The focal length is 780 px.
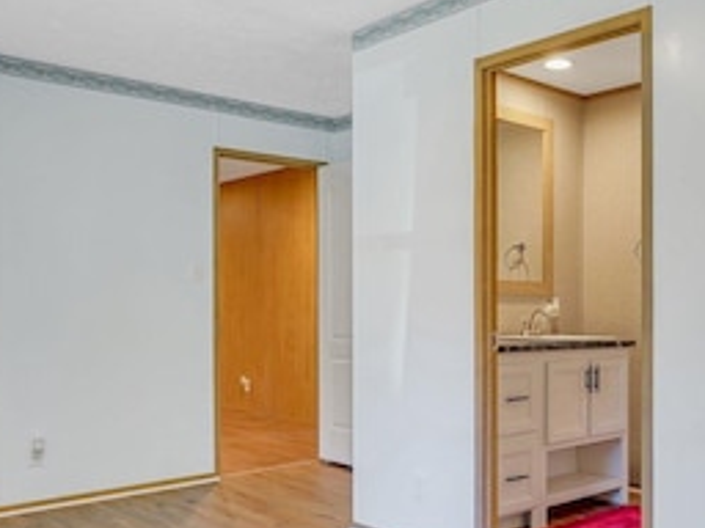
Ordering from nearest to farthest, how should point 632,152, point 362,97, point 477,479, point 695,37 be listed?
point 695,37 → point 477,479 → point 362,97 → point 632,152

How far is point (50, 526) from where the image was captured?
4.37 meters

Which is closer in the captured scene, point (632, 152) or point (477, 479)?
point (477, 479)

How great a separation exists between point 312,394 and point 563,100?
372 cm

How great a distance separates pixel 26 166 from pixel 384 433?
2551mm

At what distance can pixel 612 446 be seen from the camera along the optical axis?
14.1 ft

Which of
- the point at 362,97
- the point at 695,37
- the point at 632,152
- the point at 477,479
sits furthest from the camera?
the point at 632,152

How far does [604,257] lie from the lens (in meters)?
4.97

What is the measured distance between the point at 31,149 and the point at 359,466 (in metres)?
2.57

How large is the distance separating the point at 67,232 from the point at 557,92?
10.1 feet

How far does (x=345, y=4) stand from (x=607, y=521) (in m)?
2.91

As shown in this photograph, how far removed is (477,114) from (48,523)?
3146 millimetres

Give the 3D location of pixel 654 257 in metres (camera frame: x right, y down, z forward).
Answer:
(1.05, -0.02, 2.57)

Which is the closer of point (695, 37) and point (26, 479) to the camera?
point (695, 37)

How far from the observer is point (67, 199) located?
4.88m

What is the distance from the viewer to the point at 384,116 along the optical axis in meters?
3.85

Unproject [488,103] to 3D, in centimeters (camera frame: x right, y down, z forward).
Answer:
(61, -69, 335)

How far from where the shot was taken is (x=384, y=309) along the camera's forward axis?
383 centimetres

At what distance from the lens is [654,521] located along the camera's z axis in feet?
8.24

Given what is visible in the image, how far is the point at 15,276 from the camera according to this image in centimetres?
470

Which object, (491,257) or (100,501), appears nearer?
(491,257)

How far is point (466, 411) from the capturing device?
10.9 ft

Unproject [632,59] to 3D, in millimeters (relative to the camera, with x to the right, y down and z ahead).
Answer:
(1571, -1137, 4200)
